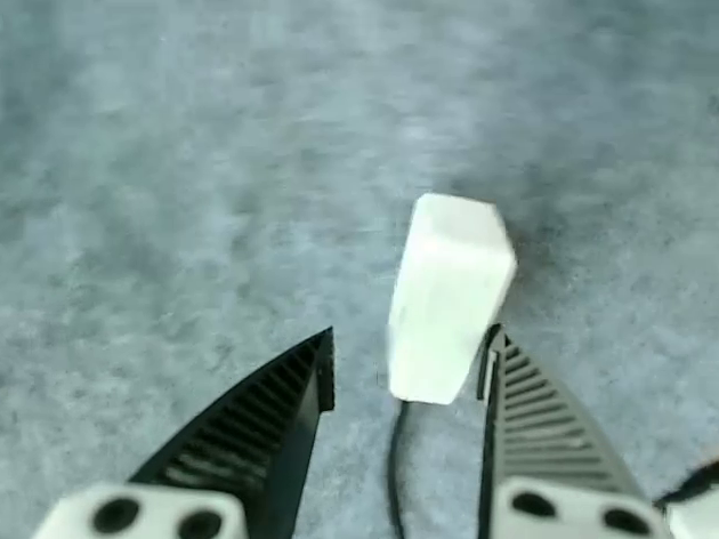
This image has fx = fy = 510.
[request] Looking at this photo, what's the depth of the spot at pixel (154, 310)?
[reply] Roughly 152 mm.
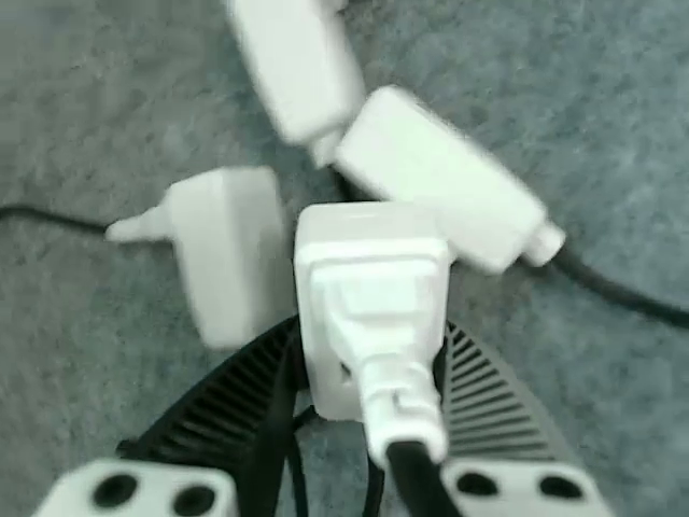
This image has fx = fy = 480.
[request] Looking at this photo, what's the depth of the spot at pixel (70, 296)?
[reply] Roughly 196 mm.
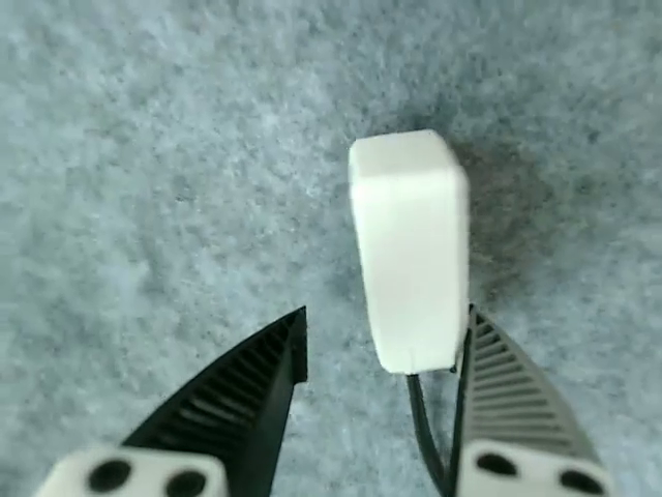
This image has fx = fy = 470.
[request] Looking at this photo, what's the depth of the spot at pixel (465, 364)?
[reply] Roughly 101 mm.
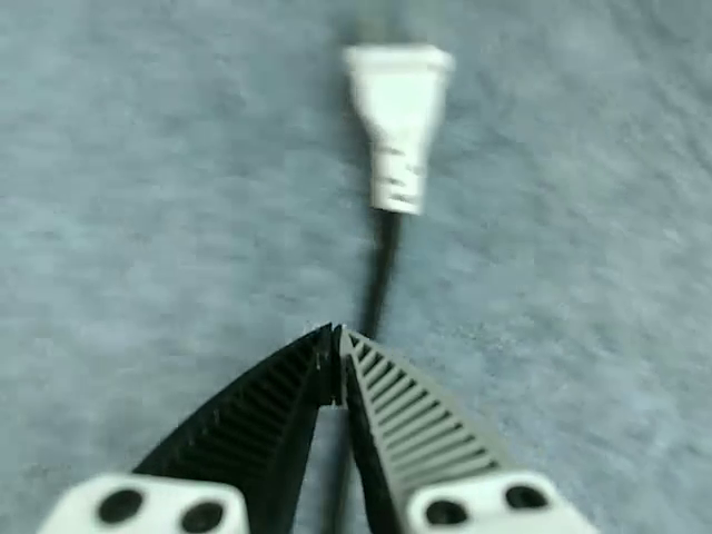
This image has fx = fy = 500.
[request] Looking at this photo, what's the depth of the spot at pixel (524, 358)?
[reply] Roughly 135 mm.
